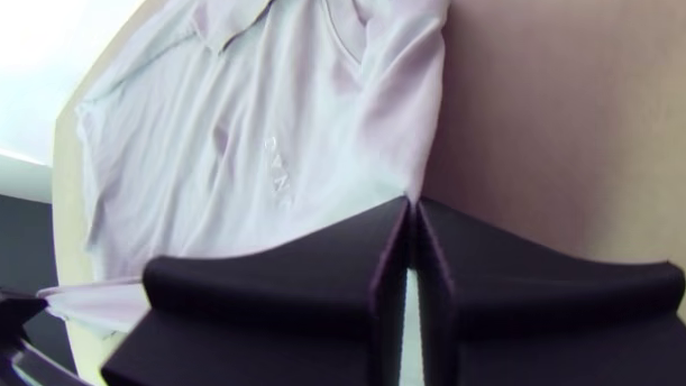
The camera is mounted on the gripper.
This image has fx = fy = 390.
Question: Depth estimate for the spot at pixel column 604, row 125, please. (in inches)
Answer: 6.1 inches

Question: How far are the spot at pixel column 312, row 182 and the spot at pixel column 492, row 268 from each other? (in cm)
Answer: 20.7 centimetres

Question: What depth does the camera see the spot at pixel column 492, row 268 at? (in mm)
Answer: 53 millimetres

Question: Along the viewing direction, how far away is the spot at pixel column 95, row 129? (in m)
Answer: 0.538 metres

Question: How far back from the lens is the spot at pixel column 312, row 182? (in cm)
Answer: 25.5 centimetres

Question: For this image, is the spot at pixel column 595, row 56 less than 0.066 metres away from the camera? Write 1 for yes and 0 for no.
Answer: 0

